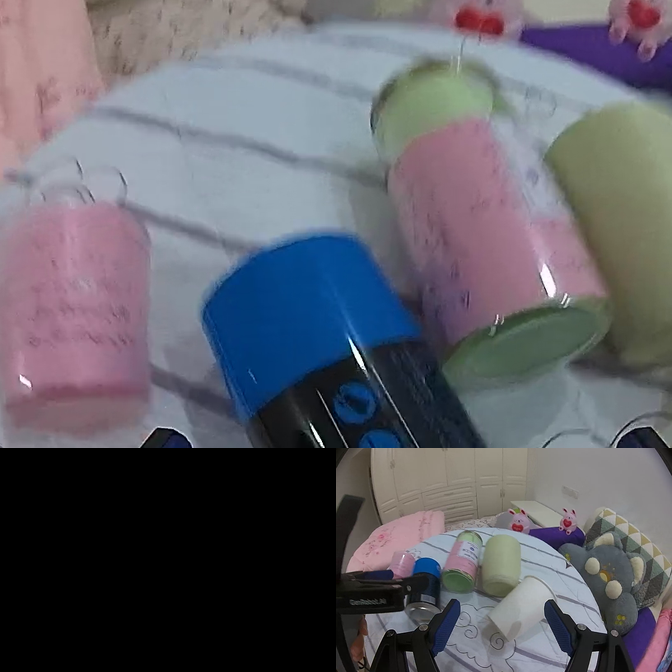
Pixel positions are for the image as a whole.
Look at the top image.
| length of the blue cap at pixel x=308, y=315 | 5.7 cm |
